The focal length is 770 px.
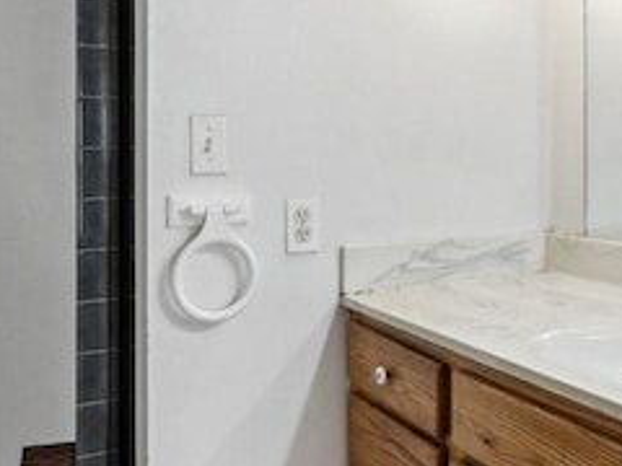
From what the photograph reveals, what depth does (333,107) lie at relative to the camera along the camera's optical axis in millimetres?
1665

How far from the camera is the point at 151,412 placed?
63.5 inches

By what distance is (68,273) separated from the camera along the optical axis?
2594 millimetres

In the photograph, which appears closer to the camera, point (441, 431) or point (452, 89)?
point (441, 431)

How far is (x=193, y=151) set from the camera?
157cm

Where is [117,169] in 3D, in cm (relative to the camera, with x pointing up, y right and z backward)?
(22, -59, -253)

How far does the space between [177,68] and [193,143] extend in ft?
0.49

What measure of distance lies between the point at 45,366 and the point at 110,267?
13.4 inches

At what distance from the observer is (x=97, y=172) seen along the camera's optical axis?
2.57 meters

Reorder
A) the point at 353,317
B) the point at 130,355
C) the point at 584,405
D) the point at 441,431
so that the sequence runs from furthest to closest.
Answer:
1. the point at 130,355
2. the point at 353,317
3. the point at 441,431
4. the point at 584,405

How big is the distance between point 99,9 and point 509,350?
1860 mm

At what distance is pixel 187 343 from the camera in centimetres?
162

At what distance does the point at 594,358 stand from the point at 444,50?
2.59ft

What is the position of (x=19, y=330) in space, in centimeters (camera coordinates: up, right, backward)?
(-27, -85, -255)

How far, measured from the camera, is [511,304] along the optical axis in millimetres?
1570

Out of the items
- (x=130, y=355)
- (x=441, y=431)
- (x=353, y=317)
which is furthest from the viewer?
(x=130, y=355)

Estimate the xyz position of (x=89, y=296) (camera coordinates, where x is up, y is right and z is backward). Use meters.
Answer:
(-0.18, -0.67, -2.60)

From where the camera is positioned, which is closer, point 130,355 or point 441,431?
point 441,431

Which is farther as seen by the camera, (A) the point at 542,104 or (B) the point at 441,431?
(A) the point at 542,104

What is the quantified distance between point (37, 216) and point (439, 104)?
1381 mm

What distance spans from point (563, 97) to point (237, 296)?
3.08 feet

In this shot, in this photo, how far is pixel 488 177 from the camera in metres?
1.83

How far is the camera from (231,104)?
159 cm
